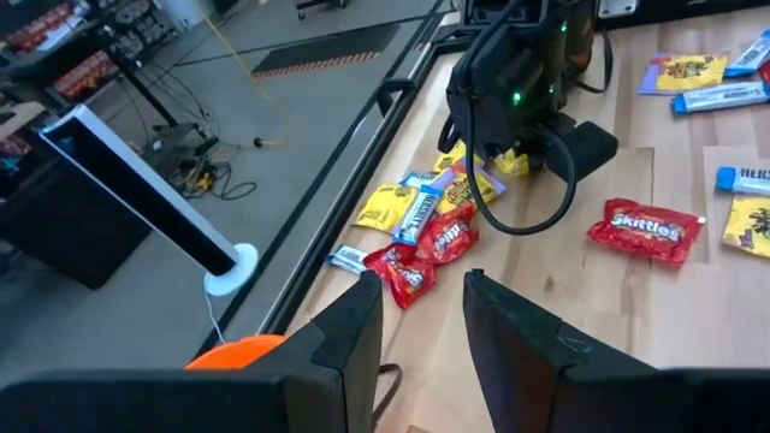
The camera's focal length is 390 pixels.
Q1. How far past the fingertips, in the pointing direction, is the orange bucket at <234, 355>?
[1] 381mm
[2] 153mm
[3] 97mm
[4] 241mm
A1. [2] 153mm

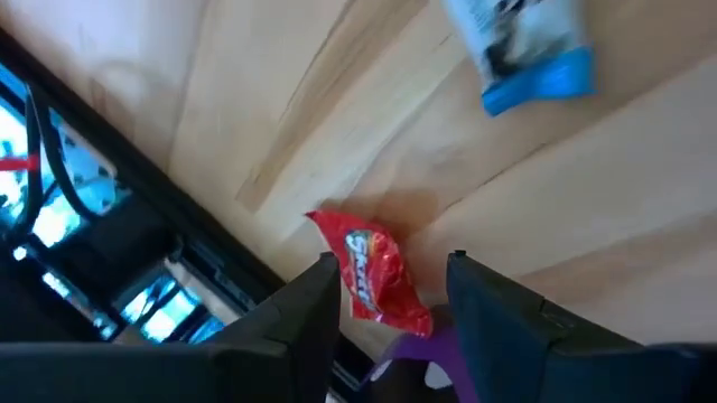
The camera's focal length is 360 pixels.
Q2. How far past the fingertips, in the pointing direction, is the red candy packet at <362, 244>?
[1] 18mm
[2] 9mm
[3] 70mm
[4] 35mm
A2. [3] 70mm

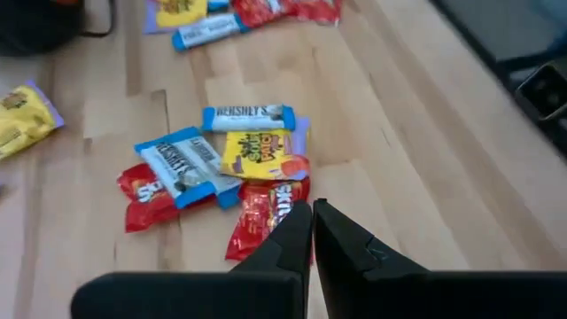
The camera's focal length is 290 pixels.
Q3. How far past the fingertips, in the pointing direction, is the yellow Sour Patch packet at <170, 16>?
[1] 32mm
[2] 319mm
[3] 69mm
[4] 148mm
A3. [2] 319mm

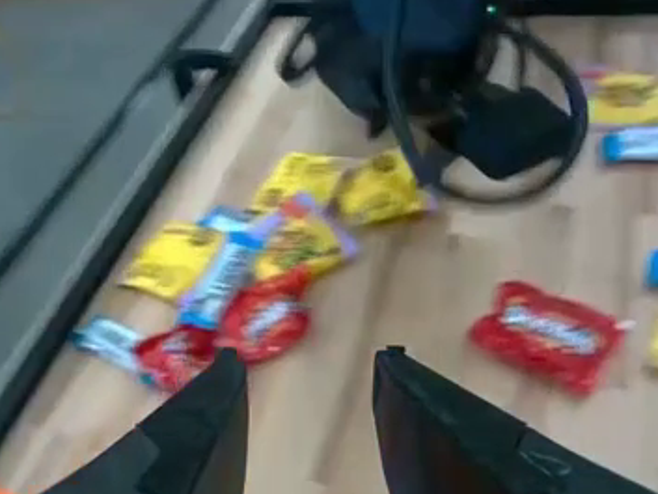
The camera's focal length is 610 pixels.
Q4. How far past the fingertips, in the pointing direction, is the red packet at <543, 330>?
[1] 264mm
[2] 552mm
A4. [1] 264mm

